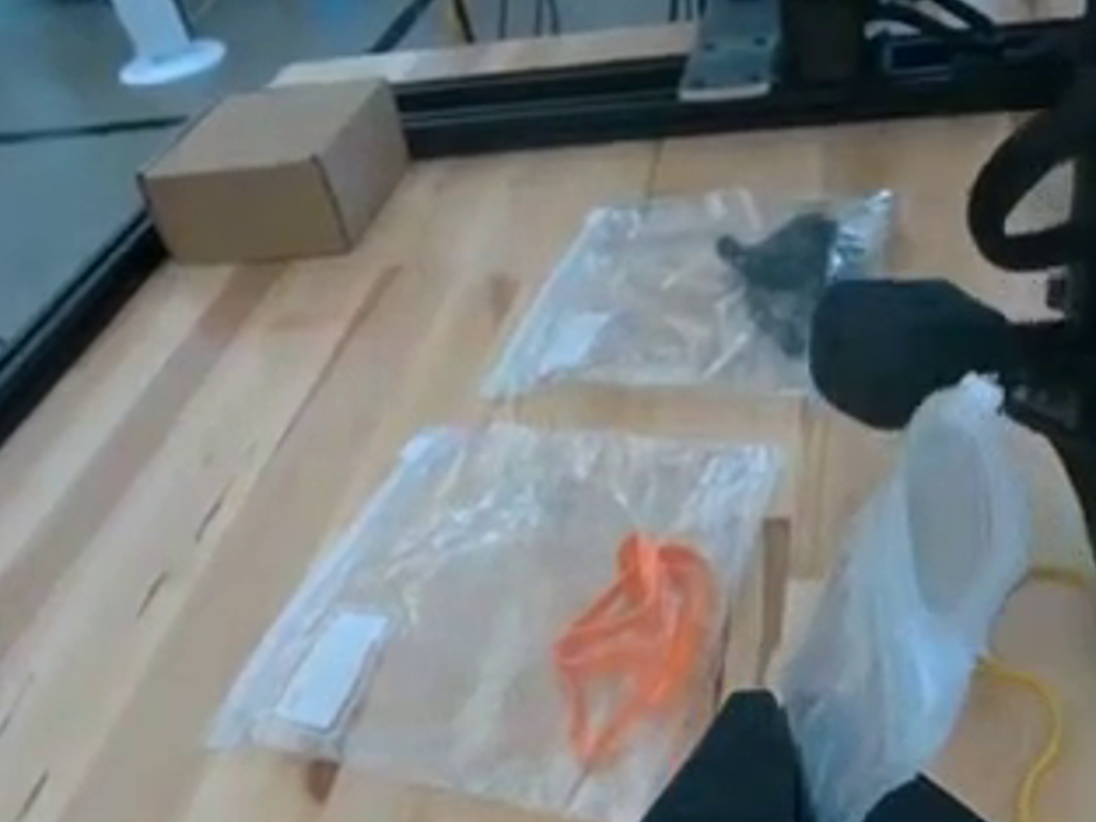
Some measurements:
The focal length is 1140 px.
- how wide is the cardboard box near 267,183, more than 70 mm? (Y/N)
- Y.
